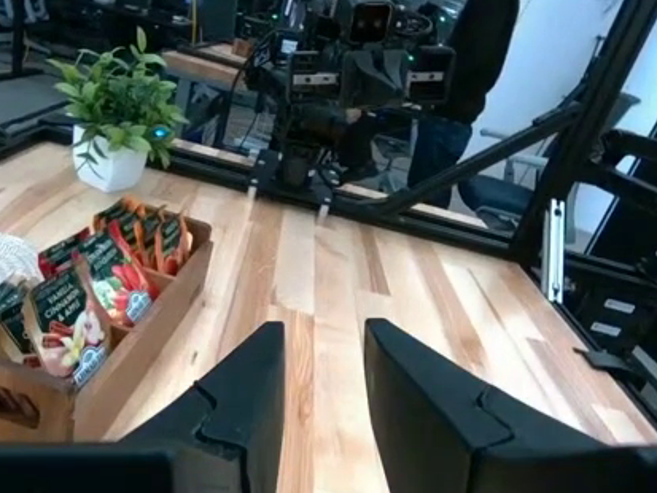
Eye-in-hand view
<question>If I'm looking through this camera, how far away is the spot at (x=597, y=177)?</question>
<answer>87.2 cm</answer>
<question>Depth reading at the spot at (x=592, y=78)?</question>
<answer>72.2 cm</answer>
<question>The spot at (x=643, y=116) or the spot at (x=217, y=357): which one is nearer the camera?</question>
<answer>The spot at (x=217, y=357)</answer>
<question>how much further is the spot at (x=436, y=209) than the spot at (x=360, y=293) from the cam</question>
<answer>32.7 cm</answer>
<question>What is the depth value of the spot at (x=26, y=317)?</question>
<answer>25.8 cm</answer>
